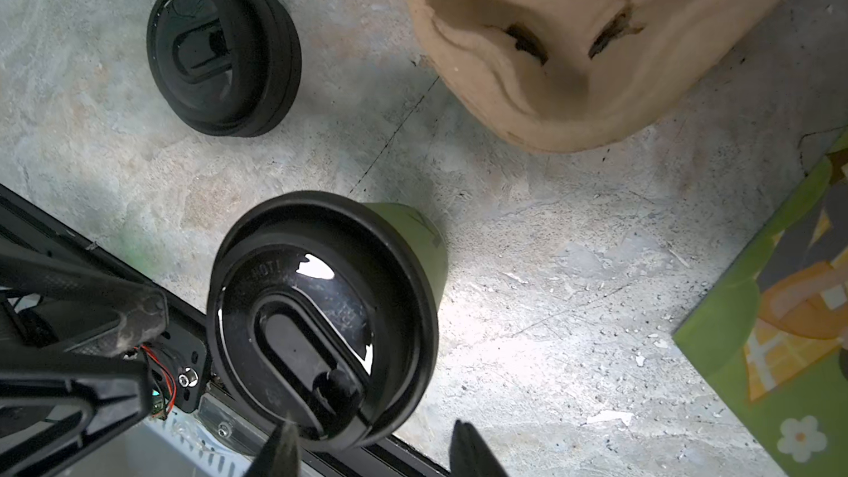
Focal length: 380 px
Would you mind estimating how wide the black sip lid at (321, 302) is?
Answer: 8 cm
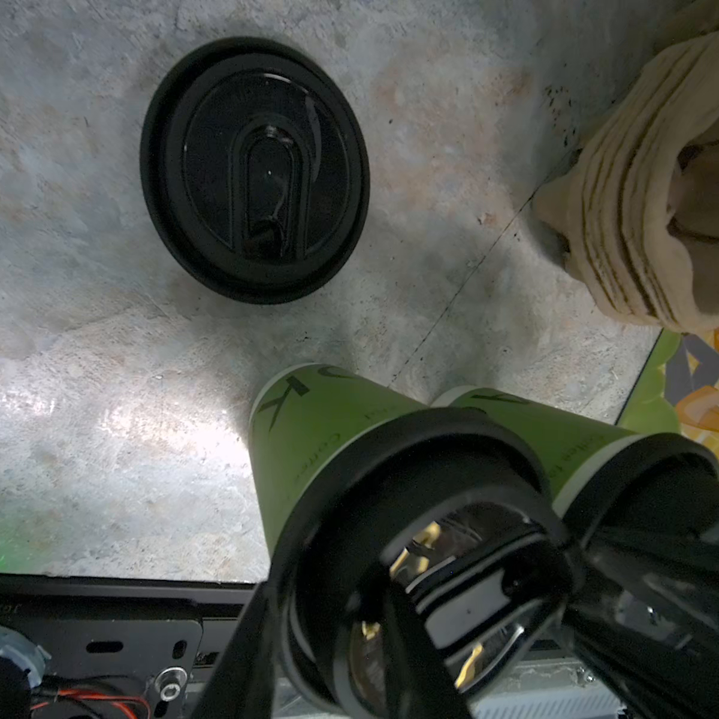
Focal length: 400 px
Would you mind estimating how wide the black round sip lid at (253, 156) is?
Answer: 8 cm
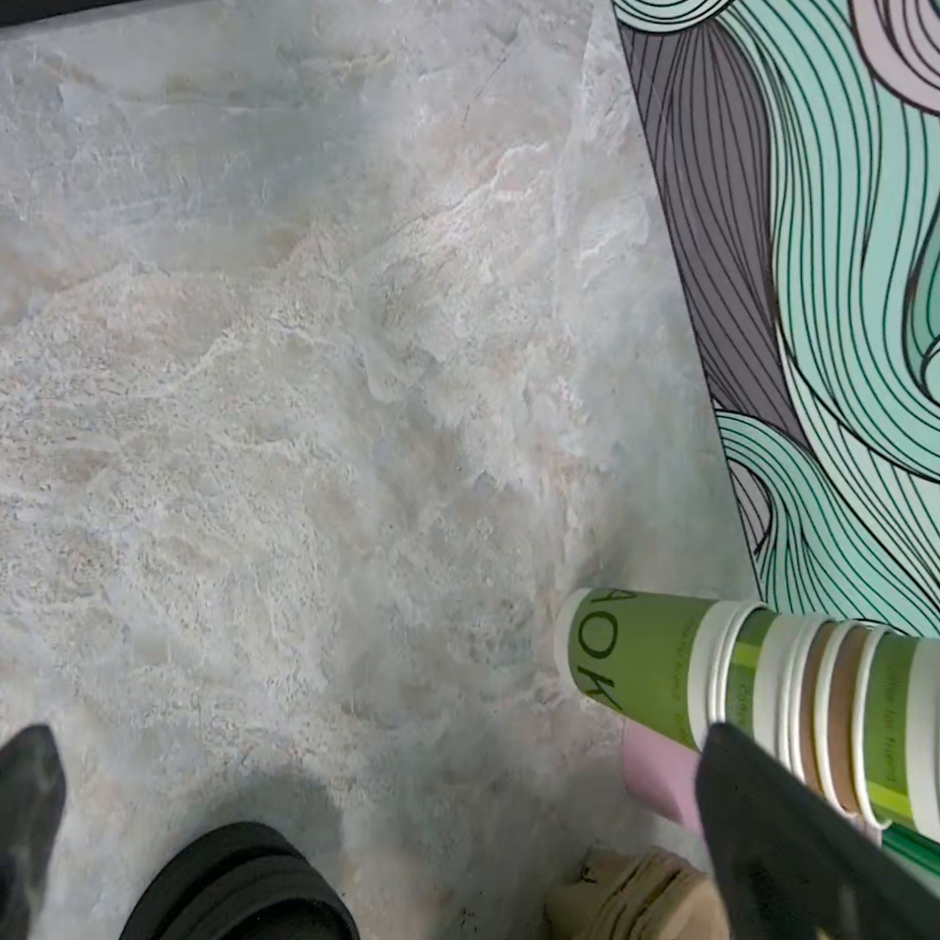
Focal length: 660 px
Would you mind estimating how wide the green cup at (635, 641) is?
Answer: 9 cm
